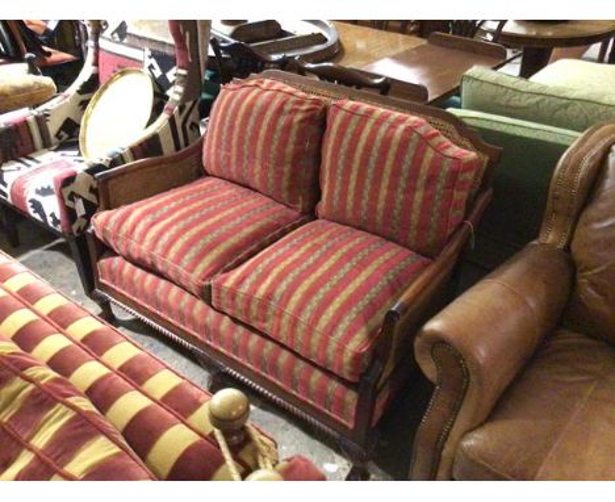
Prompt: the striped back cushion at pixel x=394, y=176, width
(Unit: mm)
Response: 482 mm

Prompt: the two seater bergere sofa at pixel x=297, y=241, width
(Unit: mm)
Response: 1256 mm

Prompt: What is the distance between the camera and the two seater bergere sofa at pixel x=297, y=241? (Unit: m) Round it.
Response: 2.48 m

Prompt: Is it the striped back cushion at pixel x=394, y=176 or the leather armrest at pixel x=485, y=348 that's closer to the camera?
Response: the leather armrest

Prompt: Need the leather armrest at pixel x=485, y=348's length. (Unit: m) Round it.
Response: 0.67 m

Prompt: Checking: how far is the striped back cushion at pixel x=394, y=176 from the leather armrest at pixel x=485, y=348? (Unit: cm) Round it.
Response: 67 cm

